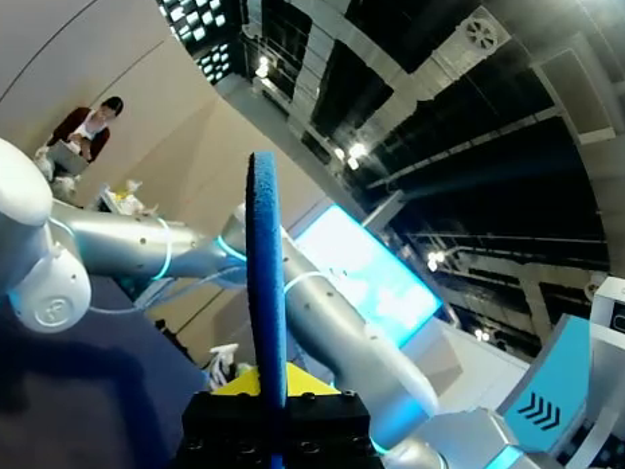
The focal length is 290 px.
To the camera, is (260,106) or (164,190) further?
(260,106)

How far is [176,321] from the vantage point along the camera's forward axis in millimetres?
2067

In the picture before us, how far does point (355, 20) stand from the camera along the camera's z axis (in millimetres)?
3281

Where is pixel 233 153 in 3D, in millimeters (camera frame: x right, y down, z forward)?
(-674, -711, 2341)

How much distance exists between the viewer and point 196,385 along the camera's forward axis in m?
0.828

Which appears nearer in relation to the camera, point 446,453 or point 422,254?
point 446,453

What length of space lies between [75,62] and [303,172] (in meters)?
2.074

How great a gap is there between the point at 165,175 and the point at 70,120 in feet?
3.399

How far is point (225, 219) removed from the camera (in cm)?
228.1

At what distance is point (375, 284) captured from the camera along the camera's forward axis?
1.756 meters

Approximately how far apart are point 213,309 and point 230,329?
22.2cm

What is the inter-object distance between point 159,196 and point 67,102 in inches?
47.88

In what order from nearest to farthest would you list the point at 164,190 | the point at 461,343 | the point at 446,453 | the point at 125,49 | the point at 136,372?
the point at 446,453 < the point at 136,372 < the point at 125,49 < the point at 164,190 < the point at 461,343

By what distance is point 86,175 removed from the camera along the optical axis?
1904mm

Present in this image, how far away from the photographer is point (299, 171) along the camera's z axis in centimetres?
233.1

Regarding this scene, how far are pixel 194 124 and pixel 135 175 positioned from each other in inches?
28.92

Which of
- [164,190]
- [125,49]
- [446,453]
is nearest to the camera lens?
[446,453]

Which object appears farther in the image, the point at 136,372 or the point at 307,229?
the point at 307,229

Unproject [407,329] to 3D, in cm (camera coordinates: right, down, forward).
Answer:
(59.0, 56.4, 159.0)

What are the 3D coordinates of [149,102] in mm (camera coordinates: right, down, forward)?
(-1375, -1193, 2002)

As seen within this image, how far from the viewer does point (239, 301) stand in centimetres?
214.4

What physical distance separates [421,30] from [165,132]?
10.621 feet

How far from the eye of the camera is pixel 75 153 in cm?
130.0
